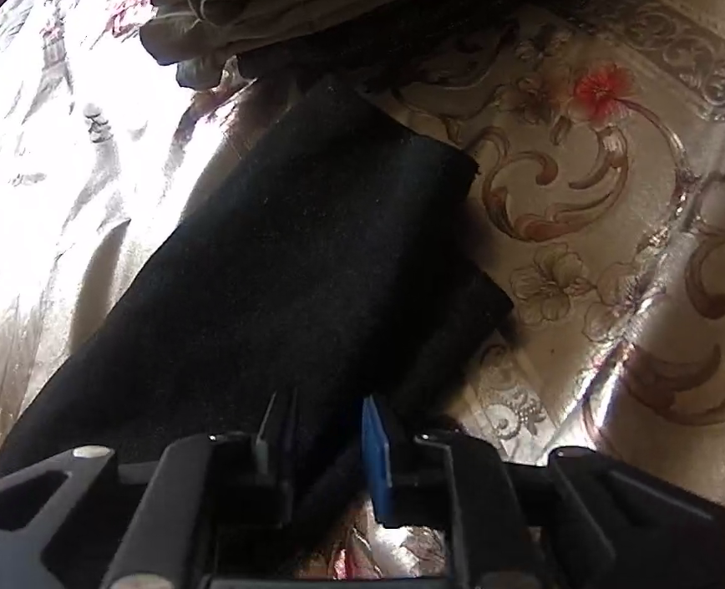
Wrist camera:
### I wonder if the spot at <90, 221> is further away from the camera than the spot at <352, 406>. Write 1 for yes and 0 for no.
1

### Along the optical axis, what's the offset from the spot at <325, 380> to the spot at <423, 98> (m)? No need to be exact. Leave out the unit.
0.05

### Distance from camera to the spot at <510, 136>: does it exceed 0.1 m? Write 1 for yes and 0 for no.
1

### Depth of the spot at <216, 10> from the viewer (m)? No need to be exact. Leave out the unit.
0.23

### Give the depth of the spot at <438, 109> relative to the camera. Report lengths in m. No need to be exact. Leave out the unit.
0.22

### Between the spot at <216, 10> and the spot at <90, 221>, what's the distance (m)? No need to be exact. Leave out the unit.
0.18

